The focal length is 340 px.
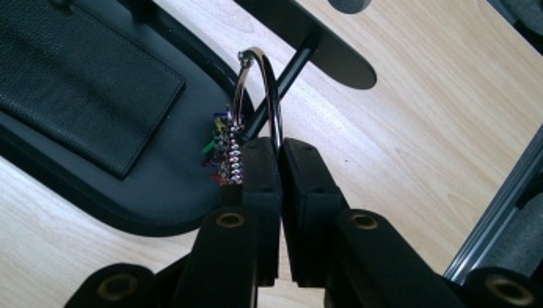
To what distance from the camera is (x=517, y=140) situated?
0.372 m

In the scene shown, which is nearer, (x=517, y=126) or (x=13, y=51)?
(x=13, y=51)

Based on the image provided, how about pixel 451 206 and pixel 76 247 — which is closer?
pixel 76 247

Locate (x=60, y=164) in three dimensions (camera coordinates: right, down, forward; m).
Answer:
(-0.170, 0.008, 0.263)

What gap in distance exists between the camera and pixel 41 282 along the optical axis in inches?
10.39

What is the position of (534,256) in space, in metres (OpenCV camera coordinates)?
(0.889, 0.349, 1.211)

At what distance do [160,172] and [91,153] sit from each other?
0.056 metres

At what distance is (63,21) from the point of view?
258 mm

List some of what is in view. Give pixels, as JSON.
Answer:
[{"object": "metal key ring", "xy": [262, 85]}, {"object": "small multicoloured beaded charm", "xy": [222, 151]}]

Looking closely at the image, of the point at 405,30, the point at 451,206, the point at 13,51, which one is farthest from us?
the point at 451,206

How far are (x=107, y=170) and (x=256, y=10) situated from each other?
0.646 ft

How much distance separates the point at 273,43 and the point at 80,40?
0.160m

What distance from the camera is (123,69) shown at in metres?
0.270

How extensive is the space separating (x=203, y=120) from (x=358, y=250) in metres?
0.240

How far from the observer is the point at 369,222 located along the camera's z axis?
75 millimetres

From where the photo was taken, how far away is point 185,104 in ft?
0.933

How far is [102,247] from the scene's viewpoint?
27.4cm

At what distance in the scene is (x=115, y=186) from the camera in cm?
27.3
